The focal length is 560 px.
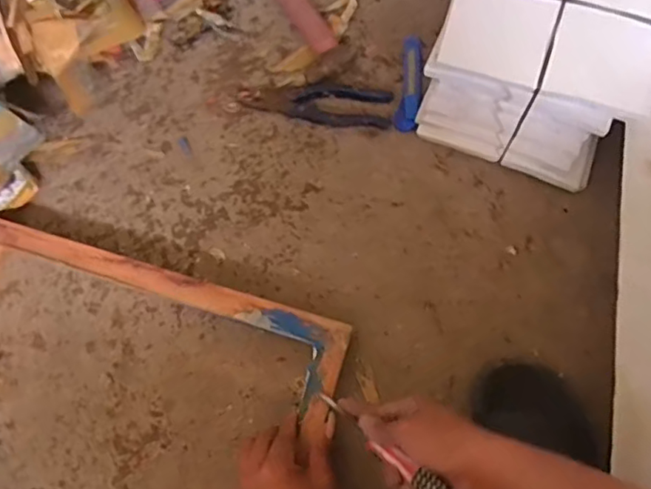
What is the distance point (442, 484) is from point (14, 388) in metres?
0.475

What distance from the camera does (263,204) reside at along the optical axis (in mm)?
674

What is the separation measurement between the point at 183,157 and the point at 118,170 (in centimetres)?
8.2

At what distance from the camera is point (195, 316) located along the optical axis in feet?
2.100

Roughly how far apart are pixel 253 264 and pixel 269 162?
0.429 feet

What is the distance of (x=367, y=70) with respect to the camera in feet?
2.341

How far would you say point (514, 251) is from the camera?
64.1 centimetres

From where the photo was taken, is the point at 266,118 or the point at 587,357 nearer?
the point at 587,357

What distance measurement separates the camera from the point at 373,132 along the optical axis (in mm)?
688

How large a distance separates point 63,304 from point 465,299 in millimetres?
468

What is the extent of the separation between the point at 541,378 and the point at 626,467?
0.114 metres

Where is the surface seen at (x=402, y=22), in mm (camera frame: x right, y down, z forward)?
(101, -292, 740)

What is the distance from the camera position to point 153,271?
24.20 inches

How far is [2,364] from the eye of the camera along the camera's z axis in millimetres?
623

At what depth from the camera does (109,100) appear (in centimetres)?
70.8

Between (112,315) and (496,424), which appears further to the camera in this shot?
(112,315)

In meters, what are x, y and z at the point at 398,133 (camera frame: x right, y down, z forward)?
(0.089, -0.135, 0.685)

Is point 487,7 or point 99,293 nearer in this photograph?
point 487,7

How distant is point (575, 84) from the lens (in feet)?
1.861

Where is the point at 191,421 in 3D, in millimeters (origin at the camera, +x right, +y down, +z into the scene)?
(-149, 195, 609)

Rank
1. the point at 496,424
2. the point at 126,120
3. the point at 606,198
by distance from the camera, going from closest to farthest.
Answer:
the point at 496,424, the point at 606,198, the point at 126,120

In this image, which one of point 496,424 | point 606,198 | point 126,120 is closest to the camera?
point 496,424

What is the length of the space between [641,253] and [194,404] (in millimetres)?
502
